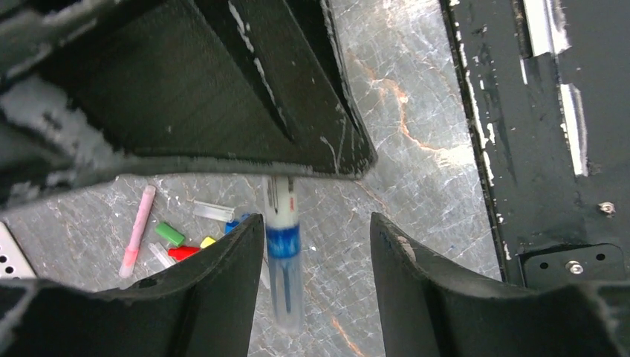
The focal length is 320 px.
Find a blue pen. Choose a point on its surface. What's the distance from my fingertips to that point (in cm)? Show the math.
Where the fingertips would meet: at (315, 219), depth ≈ 14.9 cm
Blue pen: at (281, 204), depth ≈ 10.2 cm
Ahead = object depth - fingertip depth = 10.2 - 14.9 = -4.7 cm
Right of the fingertips ≈ -1.0 cm
Down from the fingertips ≈ -1.1 cm
Straight-line distance = sqrt(ahead^2 + right^2 + down^2) = sqrt((-4.7)^2 + (-1.0)^2 + (-1.1)^2) = 4.9 cm
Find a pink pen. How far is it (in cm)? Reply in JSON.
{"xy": [125, 271], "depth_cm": 36.8}
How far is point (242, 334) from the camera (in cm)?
10.9
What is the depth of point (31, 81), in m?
0.05
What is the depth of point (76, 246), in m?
0.38
